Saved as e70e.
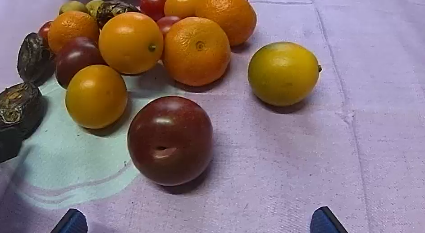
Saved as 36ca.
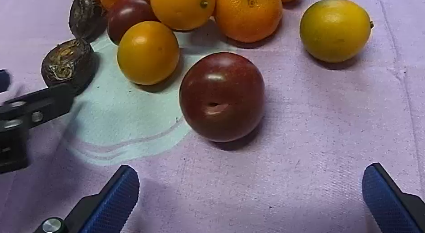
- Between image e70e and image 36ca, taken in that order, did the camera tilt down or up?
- down
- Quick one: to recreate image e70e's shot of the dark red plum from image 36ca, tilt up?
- yes
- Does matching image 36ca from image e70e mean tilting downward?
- yes
